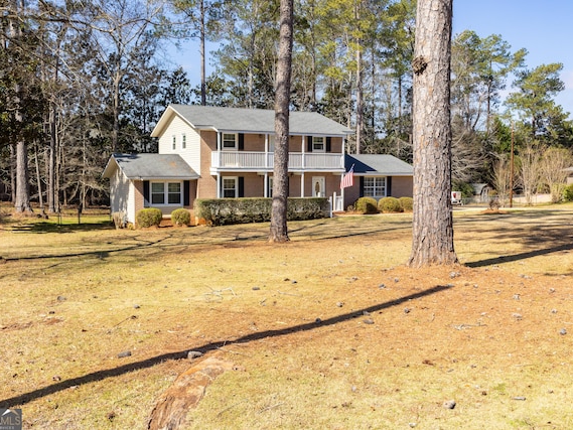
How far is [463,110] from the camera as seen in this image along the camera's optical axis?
55011 mm

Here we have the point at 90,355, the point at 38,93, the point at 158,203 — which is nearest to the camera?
the point at 90,355

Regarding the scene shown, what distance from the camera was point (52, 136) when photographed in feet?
104

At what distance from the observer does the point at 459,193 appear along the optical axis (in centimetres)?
3990

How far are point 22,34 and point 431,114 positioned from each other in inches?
486

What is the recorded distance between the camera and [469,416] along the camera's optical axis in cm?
378

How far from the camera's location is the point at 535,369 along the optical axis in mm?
4554

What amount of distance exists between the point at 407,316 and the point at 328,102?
149ft

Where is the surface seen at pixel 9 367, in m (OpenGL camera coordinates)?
(-2.77, -1.52, -4.98)

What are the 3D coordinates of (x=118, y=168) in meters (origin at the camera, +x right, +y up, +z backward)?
(-9.81, 2.70, -29.06)

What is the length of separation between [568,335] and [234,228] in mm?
18221

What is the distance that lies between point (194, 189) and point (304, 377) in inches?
976

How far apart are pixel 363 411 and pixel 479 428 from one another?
2.79 feet

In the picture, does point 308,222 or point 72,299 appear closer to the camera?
point 72,299

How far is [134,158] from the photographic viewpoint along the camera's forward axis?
2820 cm

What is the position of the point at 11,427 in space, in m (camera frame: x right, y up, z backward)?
(-2.14, -1.65, -3.86)

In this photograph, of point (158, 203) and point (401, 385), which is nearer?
point (401, 385)

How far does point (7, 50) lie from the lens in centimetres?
1971

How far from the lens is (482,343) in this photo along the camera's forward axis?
17.1 feet

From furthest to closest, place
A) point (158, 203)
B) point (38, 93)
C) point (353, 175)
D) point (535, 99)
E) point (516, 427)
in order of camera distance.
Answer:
point (535, 99)
point (353, 175)
point (158, 203)
point (38, 93)
point (516, 427)

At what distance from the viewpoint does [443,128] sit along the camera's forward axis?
8.07 metres

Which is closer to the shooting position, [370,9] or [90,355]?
[90,355]

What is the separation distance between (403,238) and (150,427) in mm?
11777
